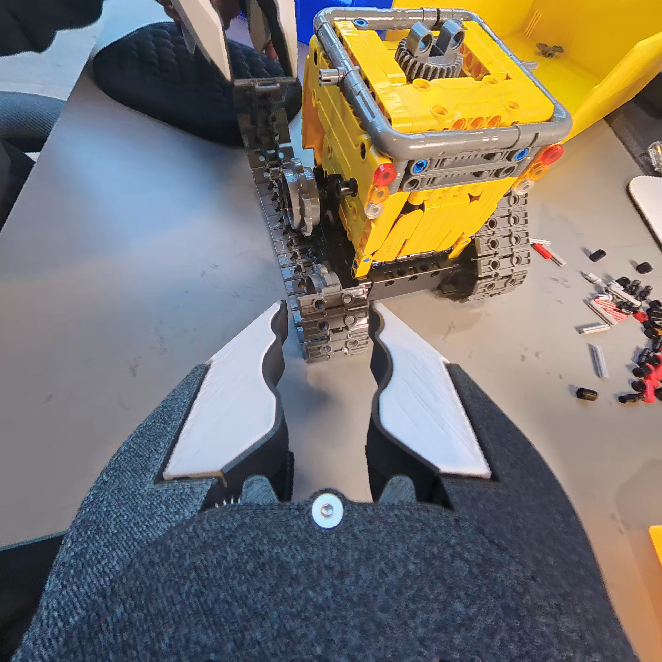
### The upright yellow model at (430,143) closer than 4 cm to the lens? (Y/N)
N.

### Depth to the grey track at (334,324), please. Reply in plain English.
The grey track at (334,324) sits 15.3 cm from the camera.

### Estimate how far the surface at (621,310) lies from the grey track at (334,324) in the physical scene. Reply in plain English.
A string stretched from the grey track at (334,324) to the surface at (621,310) would measure 23.4 cm.

